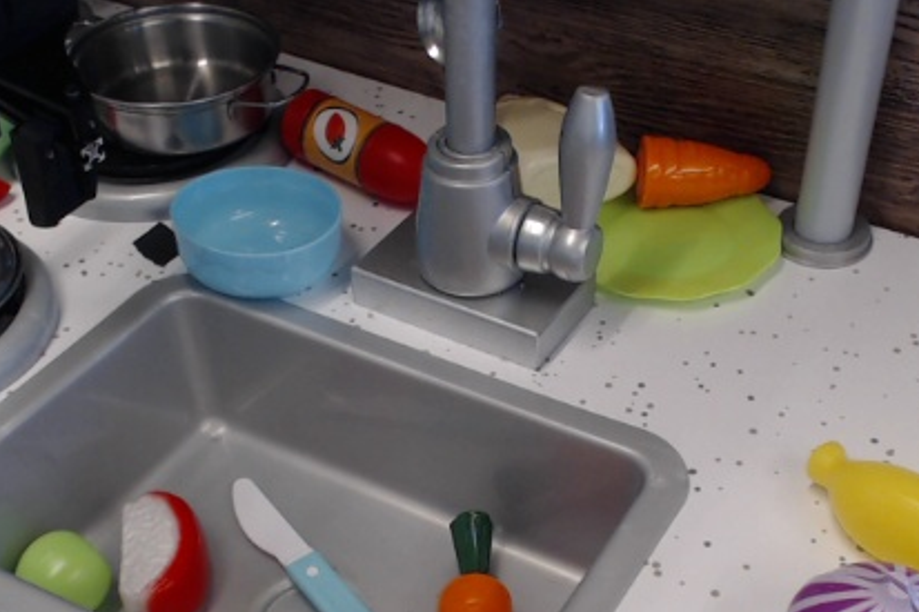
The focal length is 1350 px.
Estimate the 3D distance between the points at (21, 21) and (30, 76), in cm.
2.0
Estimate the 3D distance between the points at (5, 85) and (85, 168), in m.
0.04
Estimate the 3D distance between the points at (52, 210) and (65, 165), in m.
0.02
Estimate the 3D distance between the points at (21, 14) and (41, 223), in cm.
7.9
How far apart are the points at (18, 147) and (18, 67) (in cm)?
2.7
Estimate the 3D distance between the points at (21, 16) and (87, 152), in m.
0.05
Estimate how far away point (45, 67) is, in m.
0.47
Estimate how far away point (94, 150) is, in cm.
48.0
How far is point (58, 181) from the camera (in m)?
0.50
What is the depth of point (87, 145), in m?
0.48
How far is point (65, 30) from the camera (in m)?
0.48
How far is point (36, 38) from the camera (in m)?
0.48
